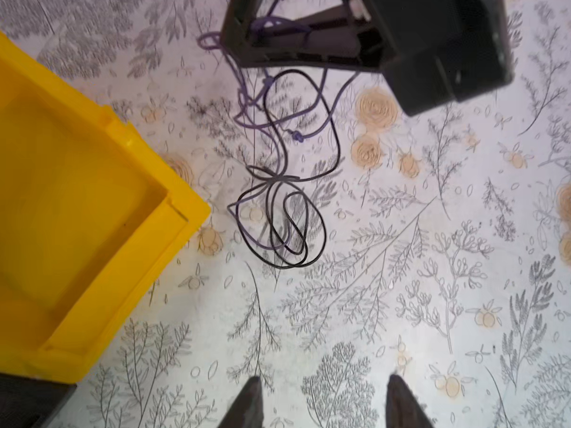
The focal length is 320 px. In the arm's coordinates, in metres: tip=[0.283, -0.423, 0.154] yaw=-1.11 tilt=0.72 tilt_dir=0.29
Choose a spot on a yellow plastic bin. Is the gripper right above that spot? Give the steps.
Yellow plastic bin: pixel (41, 216)
Spot straight below the gripper: (300, 329)
Offset right in the image ≈ -0.176 m
Offset up in the image ≈ 0.072 m
Image right, in the arm's axes = (cos(yaw), sin(yaw)) = (cos(-1.11), sin(-1.11)) = (0.445, -0.896)
Image up, in the arm's axes = (-sin(yaw), cos(yaw)) = (0.896, 0.445)
Move = offset right × image right + offset up × image up = -0.176 × (0.445, -0.896) + 0.072 × (0.896, 0.445) = (-0.014, 0.190) m
Target = tip + move = (0.283, -0.423) + (-0.014, 0.190) = (0.269, -0.233) m
Length of the move = √((-0.014)² + 0.190²) = 0.191 m
Lined up (within 0.02 m)? 0.191 ≥ 0.02, so no
